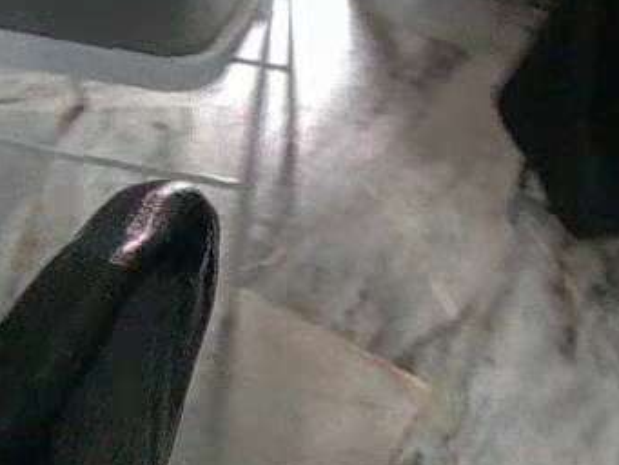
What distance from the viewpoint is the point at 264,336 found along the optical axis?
103.4 centimetres

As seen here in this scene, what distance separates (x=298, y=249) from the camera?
3.797 feet

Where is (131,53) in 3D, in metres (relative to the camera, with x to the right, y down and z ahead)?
(-0.191, -0.195, 0.820)

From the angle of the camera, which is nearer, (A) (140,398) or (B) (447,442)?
(A) (140,398)

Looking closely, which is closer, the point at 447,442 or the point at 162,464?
the point at 162,464

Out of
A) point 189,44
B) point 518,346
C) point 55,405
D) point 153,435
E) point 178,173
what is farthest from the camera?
point 178,173

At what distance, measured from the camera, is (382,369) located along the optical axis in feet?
3.299

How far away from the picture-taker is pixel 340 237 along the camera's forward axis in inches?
46.58

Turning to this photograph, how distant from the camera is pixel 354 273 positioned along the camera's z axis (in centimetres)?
112.8

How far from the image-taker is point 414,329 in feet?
3.478

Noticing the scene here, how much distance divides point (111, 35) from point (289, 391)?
0.485 metres

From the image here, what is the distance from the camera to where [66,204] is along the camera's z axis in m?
1.191

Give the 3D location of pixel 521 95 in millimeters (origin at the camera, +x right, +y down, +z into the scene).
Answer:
(267, -173, 895)

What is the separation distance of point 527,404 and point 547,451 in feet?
0.230

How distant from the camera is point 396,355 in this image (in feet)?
3.360

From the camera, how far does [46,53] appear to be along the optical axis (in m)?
0.842

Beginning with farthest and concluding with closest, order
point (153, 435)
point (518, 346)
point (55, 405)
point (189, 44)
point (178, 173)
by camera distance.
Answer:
point (178, 173)
point (518, 346)
point (189, 44)
point (153, 435)
point (55, 405)

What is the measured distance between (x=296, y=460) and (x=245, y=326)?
209 mm

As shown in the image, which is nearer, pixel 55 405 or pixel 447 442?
pixel 55 405

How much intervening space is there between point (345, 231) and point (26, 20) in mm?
556

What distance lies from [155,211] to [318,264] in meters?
1.051

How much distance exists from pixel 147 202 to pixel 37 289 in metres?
0.019

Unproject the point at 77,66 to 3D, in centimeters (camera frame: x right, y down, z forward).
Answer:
(-25.4, -18.5, 84.2)
